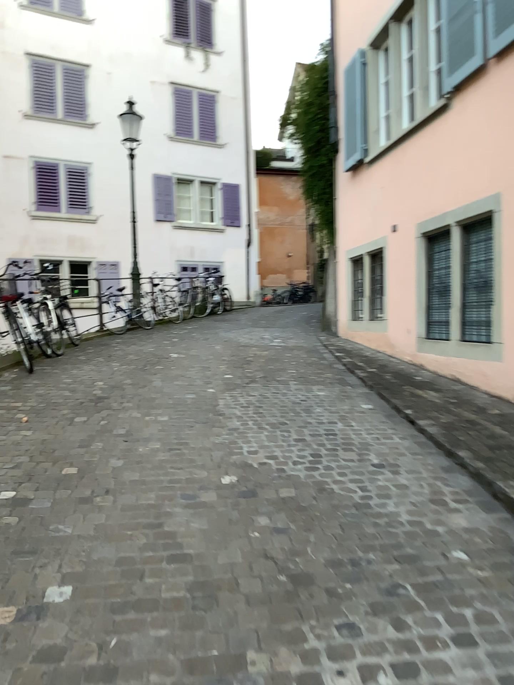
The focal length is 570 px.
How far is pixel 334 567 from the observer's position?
230 cm

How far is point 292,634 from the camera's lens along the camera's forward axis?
1.90 metres

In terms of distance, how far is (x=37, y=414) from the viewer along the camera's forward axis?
4.28 meters

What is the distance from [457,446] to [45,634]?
262 centimetres

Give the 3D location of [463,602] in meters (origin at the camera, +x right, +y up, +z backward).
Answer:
(0.75, -0.97, -2.07)

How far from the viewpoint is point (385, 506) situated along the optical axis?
2850 mm

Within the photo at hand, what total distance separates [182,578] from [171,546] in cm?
24

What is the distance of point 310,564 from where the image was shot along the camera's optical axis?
2.31 meters

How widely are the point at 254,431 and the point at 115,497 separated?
1.33 meters

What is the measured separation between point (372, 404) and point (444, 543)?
2.30m

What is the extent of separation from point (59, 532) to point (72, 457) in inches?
36.6

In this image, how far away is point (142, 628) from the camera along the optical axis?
1912 millimetres

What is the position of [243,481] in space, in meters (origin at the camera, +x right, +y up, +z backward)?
(-0.07, -0.80, -3.12)

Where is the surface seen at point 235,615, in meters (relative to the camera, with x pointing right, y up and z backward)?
(-0.07, -0.98, -1.99)

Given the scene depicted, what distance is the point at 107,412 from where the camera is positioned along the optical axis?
171 inches

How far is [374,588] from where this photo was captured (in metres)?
2.15

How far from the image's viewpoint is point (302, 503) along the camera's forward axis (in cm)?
287
